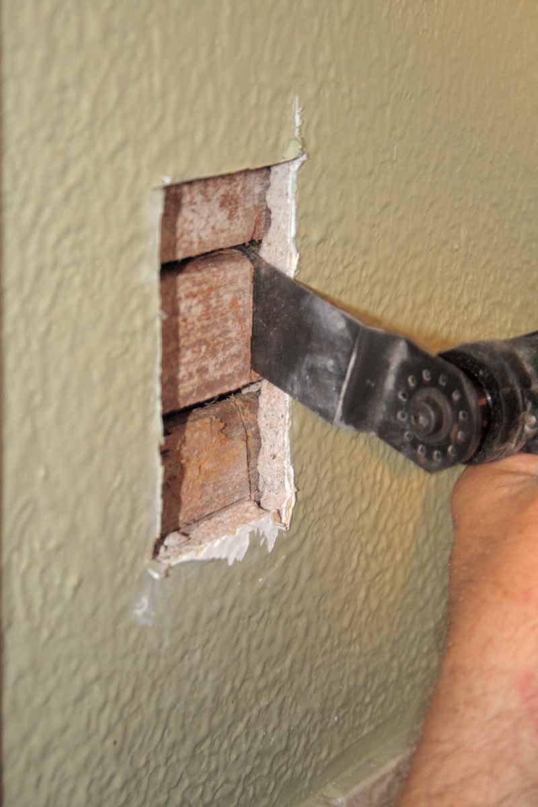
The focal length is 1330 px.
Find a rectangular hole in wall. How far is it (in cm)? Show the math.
Location: (219, 370)
Edge pixels: (216, 554), (226, 177)
Span in the image = sqrt((226 - 216)^2 + (554 - 177)^2) = 377 px
Real span: about 9.6 cm
Depth = focal length * real span / span in the image = 1330 * 9.6 / 377 = 33.9 cm
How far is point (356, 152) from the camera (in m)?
0.353
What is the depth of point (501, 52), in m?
0.403
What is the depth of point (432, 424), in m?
0.322
